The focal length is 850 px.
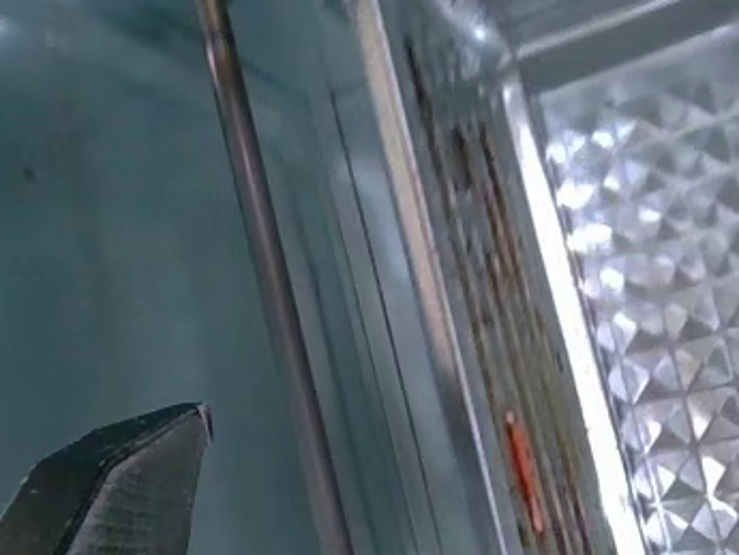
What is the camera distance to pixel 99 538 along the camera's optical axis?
0.226ft

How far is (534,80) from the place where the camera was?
12.11 inches

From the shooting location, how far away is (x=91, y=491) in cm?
7.1

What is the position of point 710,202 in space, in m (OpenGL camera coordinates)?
(0.118, 0.026, -0.291)

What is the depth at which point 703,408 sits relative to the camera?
0.283 metres

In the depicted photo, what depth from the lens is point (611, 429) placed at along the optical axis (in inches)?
11.43

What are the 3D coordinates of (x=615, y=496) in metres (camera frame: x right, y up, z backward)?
(0.083, -0.073, -0.276)

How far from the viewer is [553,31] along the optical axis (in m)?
0.297

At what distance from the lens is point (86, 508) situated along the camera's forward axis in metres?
0.069

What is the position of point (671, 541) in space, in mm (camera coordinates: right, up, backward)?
(105, -91, -282)

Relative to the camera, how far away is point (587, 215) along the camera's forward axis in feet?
0.993

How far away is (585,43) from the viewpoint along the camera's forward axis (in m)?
0.300
